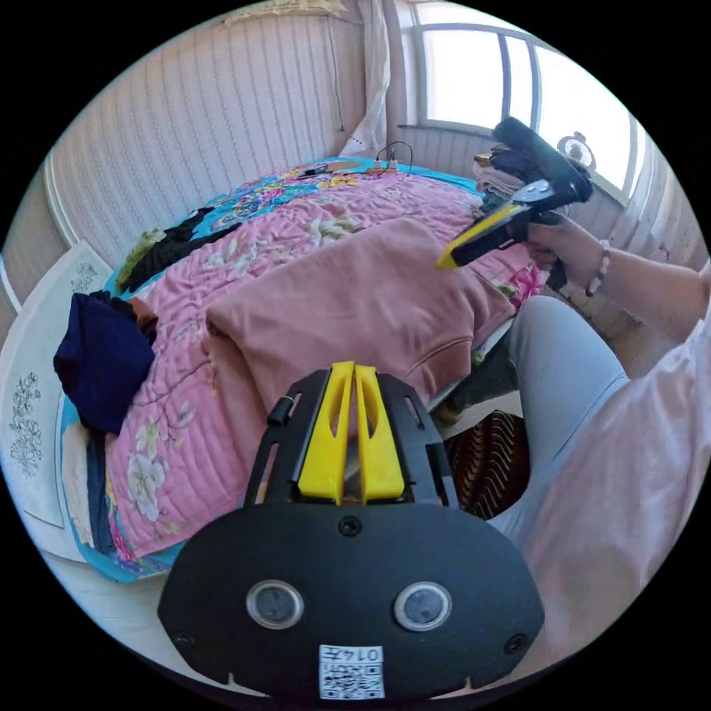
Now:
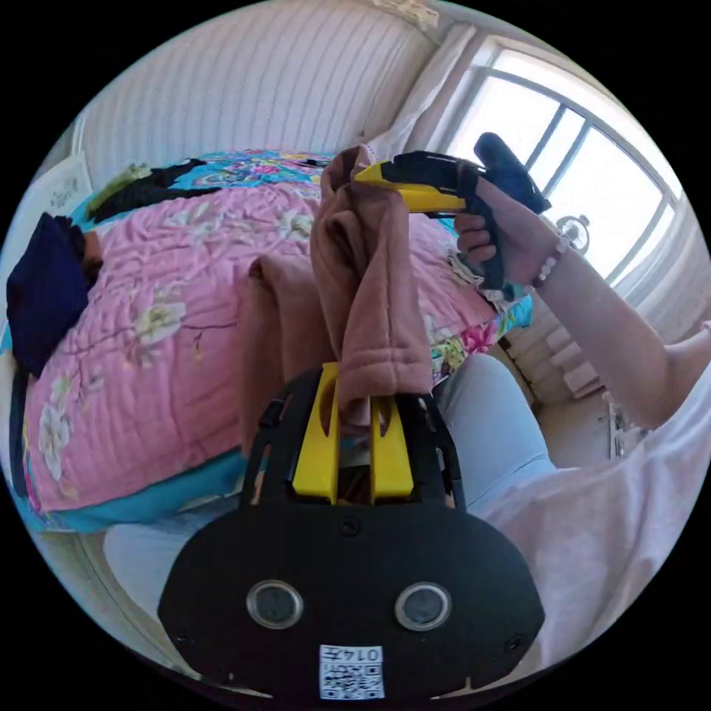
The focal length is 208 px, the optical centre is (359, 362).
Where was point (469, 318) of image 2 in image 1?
[513, 263]
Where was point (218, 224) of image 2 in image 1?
[254, 253]
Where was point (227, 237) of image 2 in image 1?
[267, 261]
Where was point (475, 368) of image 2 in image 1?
[534, 311]
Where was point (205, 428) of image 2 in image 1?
hidden
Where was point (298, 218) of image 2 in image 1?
[324, 224]
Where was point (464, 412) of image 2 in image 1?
[536, 354]
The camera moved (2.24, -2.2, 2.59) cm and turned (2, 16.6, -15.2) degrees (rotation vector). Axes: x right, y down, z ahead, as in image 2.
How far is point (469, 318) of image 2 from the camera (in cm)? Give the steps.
In image 1: (513, 263)
Lens distortion: too large to triangulate
Depth ~ 47.7 cm
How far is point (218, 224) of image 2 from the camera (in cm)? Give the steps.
In image 1: (254, 253)
Lens distortion: too large to triangulate
Depth ~ 37.5 cm
